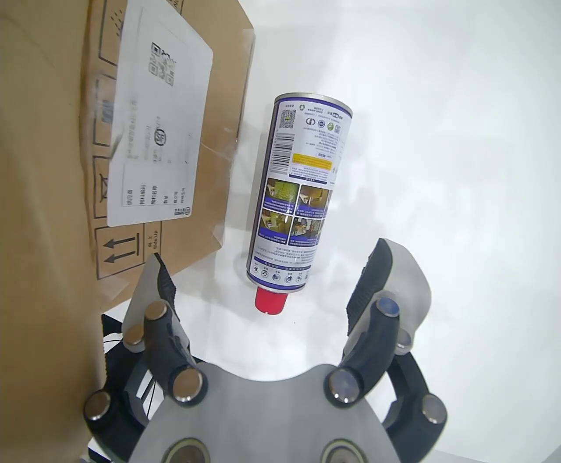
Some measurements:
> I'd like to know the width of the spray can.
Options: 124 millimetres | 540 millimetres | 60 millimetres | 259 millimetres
60 millimetres
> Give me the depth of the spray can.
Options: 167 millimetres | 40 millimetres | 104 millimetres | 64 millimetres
167 millimetres
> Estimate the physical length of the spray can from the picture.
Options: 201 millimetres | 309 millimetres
201 millimetres
